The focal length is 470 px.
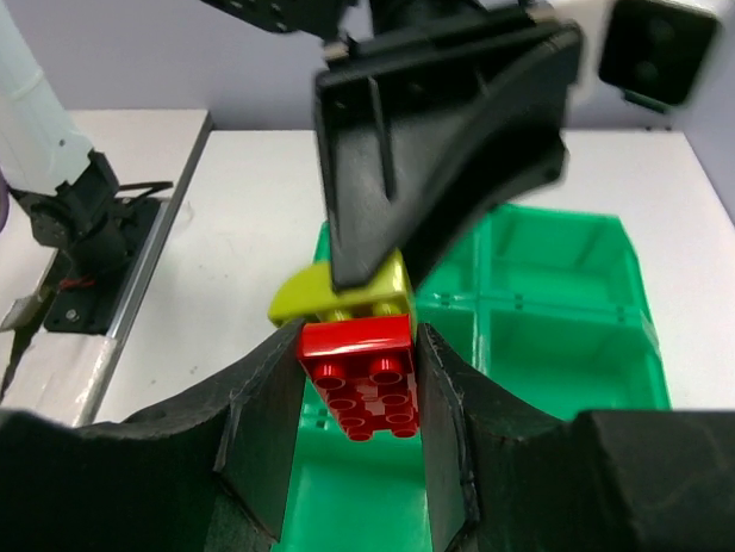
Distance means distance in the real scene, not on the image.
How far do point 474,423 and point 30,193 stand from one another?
500 millimetres

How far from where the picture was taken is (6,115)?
374mm

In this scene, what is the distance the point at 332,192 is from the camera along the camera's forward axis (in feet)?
0.55

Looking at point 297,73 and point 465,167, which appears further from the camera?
point 297,73

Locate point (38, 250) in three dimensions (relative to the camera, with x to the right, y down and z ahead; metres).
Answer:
(-0.414, -0.032, 0.590)

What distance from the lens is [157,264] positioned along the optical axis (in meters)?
0.56

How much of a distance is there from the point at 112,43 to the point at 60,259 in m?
0.32

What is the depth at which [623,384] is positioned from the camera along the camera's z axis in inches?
17.26

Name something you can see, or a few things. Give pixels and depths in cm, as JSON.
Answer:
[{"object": "studded red brick", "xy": [362, 373], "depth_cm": 13.6}]

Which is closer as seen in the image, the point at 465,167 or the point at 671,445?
the point at 671,445

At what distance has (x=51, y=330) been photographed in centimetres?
50.5

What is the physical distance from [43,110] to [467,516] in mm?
472

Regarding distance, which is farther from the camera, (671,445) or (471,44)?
(471,44)

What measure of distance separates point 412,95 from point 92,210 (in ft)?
1.36

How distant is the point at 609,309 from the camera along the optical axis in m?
0.40

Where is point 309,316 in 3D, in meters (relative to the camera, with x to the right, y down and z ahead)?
(-0.019, 0.013, 0.155)

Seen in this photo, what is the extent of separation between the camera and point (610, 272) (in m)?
0.51

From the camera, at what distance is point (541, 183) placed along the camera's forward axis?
216mm
